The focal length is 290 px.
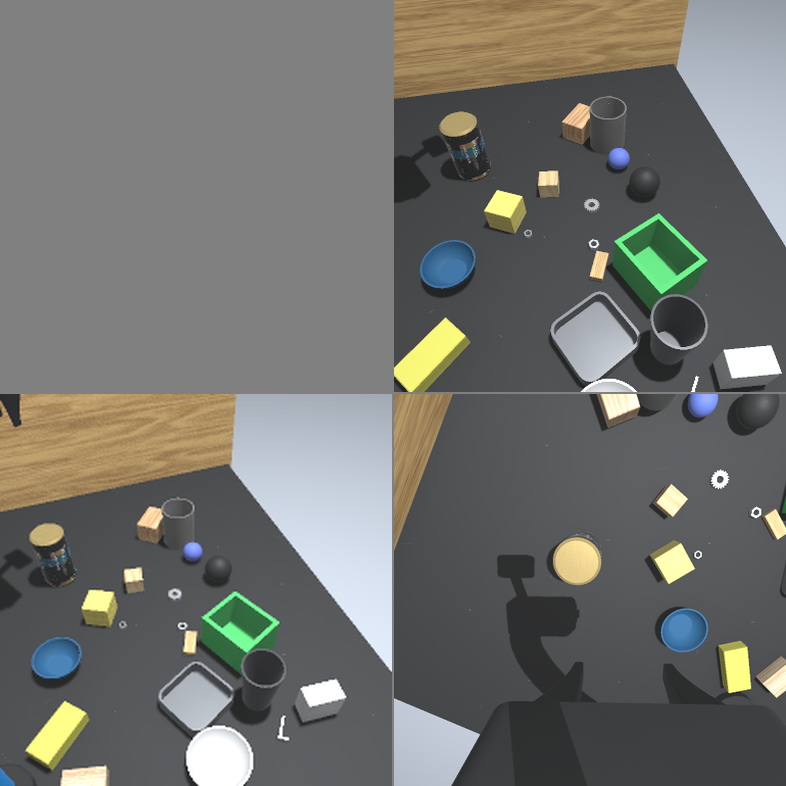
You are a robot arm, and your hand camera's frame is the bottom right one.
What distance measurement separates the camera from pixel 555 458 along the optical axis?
18.65 inches

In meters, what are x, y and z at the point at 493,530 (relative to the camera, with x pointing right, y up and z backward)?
(-0.164, 0.102, -0.509)

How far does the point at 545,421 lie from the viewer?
18.10 inches

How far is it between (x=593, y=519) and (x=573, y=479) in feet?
0.231

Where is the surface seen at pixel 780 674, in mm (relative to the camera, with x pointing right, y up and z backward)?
(365, -160, -538)

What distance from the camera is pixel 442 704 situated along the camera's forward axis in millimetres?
607

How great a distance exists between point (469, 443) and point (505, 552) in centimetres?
17.8

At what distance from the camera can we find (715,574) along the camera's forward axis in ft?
1.693

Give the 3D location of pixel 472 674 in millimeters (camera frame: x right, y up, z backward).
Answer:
(-231, -165, -586)

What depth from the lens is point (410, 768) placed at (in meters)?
1.782

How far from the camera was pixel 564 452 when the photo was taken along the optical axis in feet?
1.545

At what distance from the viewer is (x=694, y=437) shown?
18.00 inches

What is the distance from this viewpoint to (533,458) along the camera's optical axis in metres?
0.475

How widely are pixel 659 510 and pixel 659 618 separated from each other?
197 mm

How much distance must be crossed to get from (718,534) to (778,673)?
292 millimetres

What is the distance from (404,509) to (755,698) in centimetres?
74.0

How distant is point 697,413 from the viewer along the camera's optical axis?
0.424 metres
